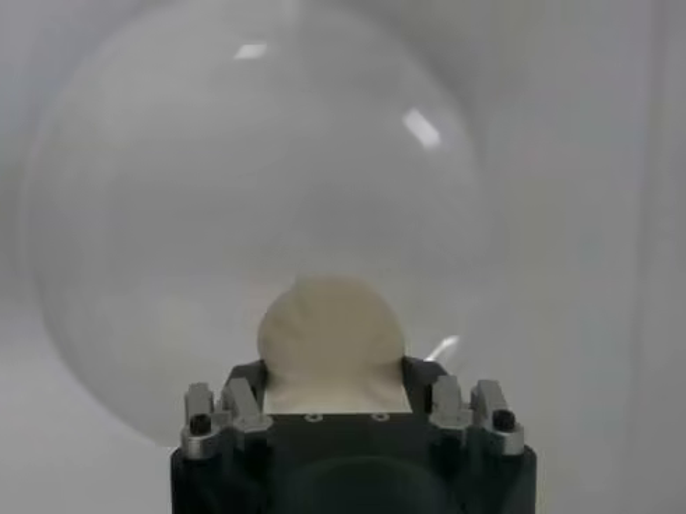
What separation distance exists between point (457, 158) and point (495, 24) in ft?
0.39

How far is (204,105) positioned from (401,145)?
0.461 feet

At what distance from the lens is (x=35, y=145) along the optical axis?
255mm

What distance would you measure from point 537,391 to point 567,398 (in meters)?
0.03

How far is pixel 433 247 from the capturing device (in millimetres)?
355

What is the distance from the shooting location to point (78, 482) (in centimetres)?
28.9

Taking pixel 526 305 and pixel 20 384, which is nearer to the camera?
pixel 20 384

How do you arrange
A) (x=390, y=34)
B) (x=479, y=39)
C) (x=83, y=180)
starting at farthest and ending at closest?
(x=479, y=39)
(x=390, y=34)
(x=83, y=180)

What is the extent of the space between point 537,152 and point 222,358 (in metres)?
0.30

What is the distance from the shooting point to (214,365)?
1.019 feet

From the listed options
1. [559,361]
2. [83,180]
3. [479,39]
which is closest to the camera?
[83,180]

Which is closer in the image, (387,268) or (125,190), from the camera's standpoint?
(125,190)

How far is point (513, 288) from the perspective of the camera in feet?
1.26

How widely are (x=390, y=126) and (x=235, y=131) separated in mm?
110

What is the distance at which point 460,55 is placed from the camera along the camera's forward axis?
1.183ft

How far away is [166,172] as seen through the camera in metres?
0.29

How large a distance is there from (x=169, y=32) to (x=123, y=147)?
0.246ft

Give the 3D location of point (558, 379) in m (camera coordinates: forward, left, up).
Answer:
(0.406, -0.186, -0.106)

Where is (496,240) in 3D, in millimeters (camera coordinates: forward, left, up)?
(378, -123, 13)

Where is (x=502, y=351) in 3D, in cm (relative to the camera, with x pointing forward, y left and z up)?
(38.6, -13.1, -7.8)

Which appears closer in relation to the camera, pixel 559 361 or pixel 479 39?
pixel 479 39

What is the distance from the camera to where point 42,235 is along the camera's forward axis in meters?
0.27

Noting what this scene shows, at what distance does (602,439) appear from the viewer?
16.77 inches
